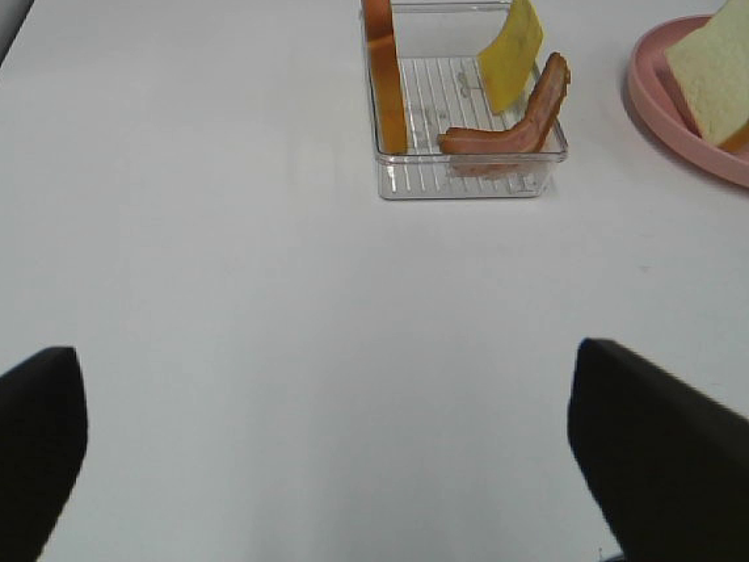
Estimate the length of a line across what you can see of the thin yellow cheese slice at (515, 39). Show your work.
True span: about 8.4 cm
Endpoints: (488, 101), (532, 4)
Span in the image = sqrt((532 - 488)^2 + (101 - 4)^2) = 107 px
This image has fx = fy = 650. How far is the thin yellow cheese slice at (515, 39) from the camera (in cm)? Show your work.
Depth = focal length * true span / span in the image = 650 * 8.4 / 107 = 51.0 cm
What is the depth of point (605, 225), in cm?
46.9
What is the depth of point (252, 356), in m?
0.395
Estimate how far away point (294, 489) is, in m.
0.344
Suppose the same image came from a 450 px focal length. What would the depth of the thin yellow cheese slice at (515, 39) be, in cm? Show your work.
Depth = focal length * true span / span in the image = 450 * 8.4 / 107 = 35.3 cm
